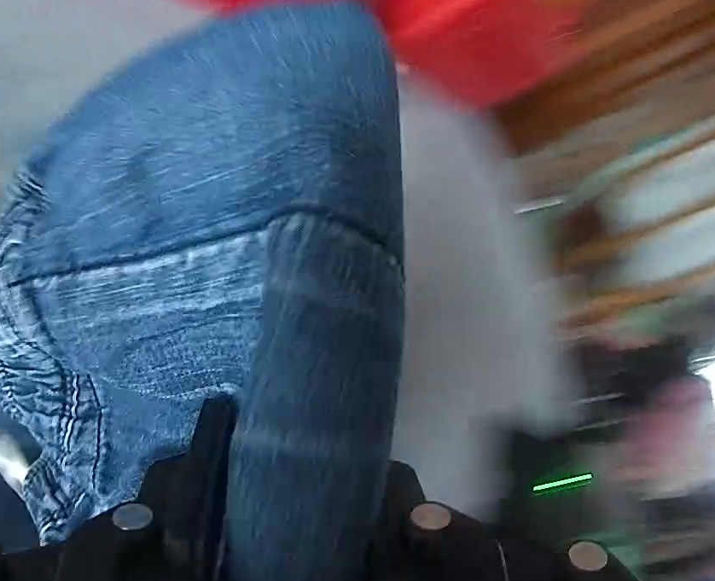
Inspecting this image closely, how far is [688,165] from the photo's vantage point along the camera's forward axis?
171.2cm

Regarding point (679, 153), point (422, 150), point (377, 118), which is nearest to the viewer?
point (377, 118)

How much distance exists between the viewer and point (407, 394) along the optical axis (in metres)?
0.484

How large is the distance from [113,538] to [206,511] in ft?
0.055

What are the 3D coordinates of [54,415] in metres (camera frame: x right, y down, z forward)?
(-0.094, 0.040, 0.142)

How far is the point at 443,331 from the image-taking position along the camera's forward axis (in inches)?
22.91

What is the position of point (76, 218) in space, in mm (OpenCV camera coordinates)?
(-74, -19, 125)

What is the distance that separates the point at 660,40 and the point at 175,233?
2.151m

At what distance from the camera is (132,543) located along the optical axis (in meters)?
0.069

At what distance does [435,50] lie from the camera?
717 mm

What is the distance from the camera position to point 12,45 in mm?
240

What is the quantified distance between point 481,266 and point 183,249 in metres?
0.657

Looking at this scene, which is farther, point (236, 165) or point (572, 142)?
point (572, 142)

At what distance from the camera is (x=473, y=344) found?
2.090 feet

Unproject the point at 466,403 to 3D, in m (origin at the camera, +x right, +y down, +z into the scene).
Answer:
(0.125, 0.126, 0.577)

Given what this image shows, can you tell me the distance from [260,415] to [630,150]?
82.98 inches

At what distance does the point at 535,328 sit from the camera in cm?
85.5

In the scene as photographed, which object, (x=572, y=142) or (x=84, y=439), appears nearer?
(x=84, y=439)

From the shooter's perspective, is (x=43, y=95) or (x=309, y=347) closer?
(x=309, y=347)

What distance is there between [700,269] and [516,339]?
147.7 cm

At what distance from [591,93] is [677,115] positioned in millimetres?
362

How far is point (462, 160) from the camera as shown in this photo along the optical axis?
0.815 meters

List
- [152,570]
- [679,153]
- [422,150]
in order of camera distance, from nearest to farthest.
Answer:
[152,570]
[422,150]
[679,153]
